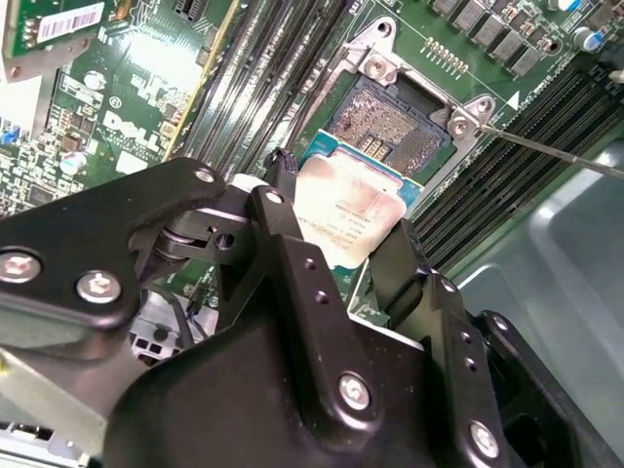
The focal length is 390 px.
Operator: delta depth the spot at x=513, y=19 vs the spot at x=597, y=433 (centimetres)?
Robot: Roughly 5.9 cm.
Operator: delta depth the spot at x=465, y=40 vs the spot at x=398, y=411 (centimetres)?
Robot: Roughly 8.1 cm.
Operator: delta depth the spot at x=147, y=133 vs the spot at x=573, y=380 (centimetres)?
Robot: Roughly 3.3 cm.
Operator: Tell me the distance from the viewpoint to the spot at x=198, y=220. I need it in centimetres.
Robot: Roughly 10.4 cm.
